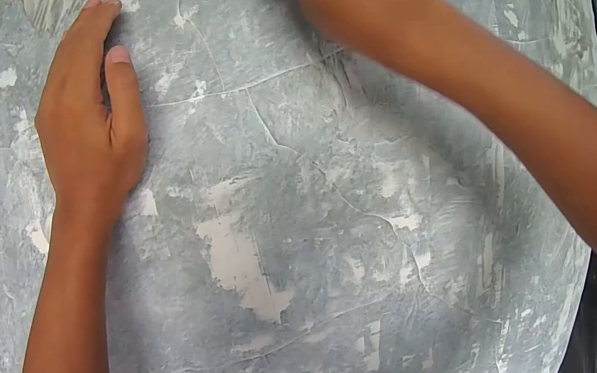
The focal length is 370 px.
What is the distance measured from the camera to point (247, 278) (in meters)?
0.308

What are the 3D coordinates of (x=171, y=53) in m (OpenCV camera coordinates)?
(-0.094, -0.103, 0.258)

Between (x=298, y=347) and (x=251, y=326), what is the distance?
0.054m

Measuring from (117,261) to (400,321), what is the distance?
280mm

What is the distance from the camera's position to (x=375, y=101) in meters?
0.305

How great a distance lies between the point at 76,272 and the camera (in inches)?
7.89

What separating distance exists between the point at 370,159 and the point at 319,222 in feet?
0.228

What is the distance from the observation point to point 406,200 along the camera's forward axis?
33.1 centimetres

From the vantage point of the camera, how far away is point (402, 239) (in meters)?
0.338

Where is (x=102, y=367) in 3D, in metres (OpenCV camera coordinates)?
(-0.130, 0.116, 0.200)

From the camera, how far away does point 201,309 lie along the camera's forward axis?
305mm

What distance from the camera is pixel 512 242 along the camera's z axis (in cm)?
37.4

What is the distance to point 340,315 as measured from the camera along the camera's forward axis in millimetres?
338

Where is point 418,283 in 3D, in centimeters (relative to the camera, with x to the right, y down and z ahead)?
(12.2, 9.6, 35.3)

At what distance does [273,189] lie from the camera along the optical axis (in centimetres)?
30.0

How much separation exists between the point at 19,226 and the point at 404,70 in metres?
0.313

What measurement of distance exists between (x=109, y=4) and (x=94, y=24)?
22 mm
